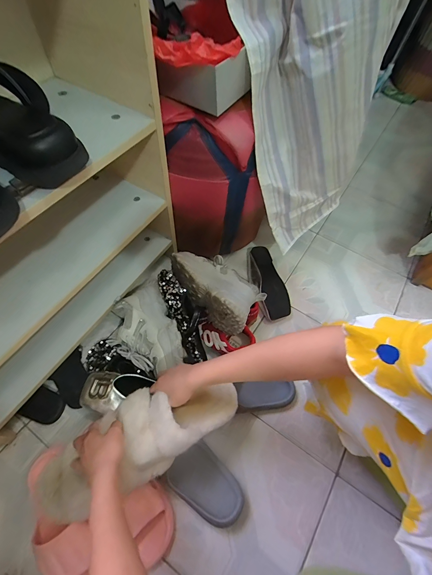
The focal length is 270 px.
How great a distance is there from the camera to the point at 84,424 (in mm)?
597

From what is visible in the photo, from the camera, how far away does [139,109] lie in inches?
18.60

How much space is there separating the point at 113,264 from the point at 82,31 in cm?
45.2

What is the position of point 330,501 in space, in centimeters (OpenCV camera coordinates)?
(23.5, 44.0, 55.5)

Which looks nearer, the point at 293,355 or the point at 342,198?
the point at 293,355

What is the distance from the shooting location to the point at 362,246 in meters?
0.901

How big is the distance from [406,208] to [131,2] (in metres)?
1.041

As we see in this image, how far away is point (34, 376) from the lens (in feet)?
1.994

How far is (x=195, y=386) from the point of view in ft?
1.367

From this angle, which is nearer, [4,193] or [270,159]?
[4,193]

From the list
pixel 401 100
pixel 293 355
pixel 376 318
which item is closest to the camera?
pixel 376 318

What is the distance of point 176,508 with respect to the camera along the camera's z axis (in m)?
0.525

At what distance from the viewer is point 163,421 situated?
443 mm

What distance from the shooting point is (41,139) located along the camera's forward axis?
330 mm

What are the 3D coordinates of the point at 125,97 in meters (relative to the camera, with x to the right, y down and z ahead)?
(-0.156, -0.329, 0.468)

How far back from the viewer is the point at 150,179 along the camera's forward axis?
602mm

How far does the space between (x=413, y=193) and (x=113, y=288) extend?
116.7cm

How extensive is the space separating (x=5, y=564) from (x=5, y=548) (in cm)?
2.4

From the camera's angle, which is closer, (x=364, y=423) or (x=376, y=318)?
(x=376, y=318)

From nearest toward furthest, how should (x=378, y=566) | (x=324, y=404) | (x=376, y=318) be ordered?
(x=376, y=318)
(x=324, y=404)
(x=378, y=566)

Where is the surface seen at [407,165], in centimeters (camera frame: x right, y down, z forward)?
(78.5, -50.1, 111.1)

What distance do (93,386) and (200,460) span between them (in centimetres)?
26.3

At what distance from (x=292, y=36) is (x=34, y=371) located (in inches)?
32.32
